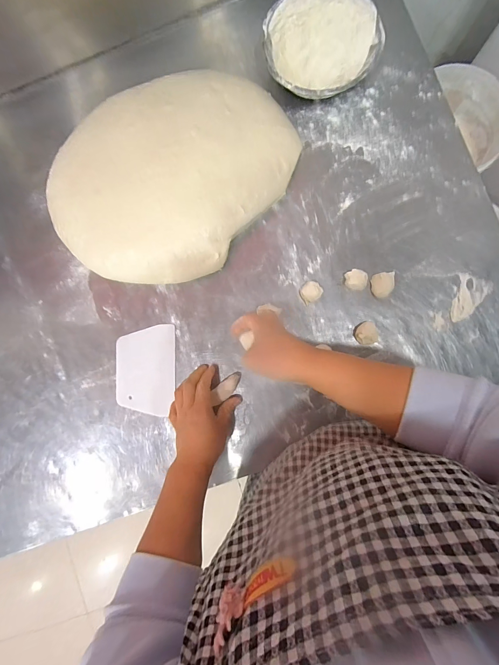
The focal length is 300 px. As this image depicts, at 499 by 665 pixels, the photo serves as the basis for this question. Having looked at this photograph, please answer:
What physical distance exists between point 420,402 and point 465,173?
1.401 ft

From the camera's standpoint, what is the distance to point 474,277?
0.483 meters

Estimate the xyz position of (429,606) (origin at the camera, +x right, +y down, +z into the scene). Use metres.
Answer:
(0.082, 0.124, 0.138)

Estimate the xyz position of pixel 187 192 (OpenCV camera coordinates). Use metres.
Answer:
(-0.094, -0.213, 0.462)

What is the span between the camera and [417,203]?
19.39 inches

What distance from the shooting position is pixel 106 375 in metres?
0.517

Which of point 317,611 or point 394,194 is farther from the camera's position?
point 394,194

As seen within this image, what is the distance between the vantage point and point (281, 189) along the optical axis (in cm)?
48.9

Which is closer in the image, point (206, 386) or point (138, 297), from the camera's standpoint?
point (206, 386)

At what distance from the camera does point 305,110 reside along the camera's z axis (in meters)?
0.517

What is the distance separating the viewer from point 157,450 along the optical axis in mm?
502

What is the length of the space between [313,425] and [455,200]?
427mm

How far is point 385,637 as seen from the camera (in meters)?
0.135

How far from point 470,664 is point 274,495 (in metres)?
0.183

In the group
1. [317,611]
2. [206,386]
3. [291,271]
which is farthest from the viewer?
[291,271]

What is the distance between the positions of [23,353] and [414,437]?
1.964ft

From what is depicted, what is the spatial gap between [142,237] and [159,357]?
0.193 metres

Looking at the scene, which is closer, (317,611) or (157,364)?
(317,611)

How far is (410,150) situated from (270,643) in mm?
625

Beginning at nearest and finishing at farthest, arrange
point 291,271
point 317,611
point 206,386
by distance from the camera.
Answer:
point 317,611 < point 206,386 < point 291,271

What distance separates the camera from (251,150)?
0.470 m

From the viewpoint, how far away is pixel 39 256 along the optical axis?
0.547 meters

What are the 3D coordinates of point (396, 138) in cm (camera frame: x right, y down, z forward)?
(24.3, -31.9, 50.1)
